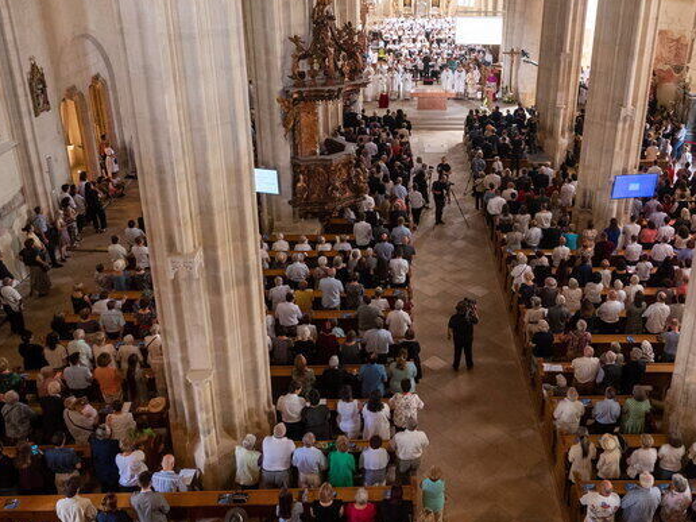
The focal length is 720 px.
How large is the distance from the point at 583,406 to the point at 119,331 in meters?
7.07

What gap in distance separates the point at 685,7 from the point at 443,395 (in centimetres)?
2053

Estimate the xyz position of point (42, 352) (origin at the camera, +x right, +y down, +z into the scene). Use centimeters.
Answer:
(-458, 131, 1181)

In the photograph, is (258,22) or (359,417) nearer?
(359,417)

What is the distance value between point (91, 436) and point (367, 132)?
13.4 m

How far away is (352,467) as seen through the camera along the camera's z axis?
8.71 m

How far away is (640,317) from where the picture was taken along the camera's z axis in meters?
11.4

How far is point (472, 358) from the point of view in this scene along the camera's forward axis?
478 inches

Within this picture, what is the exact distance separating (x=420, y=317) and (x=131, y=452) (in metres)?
6.22

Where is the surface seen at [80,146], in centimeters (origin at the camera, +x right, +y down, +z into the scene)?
(-697, -316, 1972)

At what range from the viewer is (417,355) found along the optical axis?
1078 centimetres

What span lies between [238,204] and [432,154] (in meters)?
15.3

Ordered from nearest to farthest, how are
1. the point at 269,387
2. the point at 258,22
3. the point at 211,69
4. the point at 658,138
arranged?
the point at 211,69, the point at 269,387, the point at 258,22, the point at 658,138

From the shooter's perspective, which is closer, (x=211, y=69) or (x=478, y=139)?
(x=211, y=69)

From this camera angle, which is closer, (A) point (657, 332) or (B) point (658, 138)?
(A) point (657, 332)

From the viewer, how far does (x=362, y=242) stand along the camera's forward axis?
542 inches

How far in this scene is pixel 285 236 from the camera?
48.7 ft

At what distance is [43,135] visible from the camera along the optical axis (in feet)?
55.4

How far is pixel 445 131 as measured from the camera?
26.6m

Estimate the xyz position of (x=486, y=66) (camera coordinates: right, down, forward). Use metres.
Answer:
(6.51, -9.05, 32.03)

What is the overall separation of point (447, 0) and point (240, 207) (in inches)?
1833

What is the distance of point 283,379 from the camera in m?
11.0

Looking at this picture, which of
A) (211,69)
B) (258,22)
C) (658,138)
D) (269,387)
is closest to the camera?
(211,69)
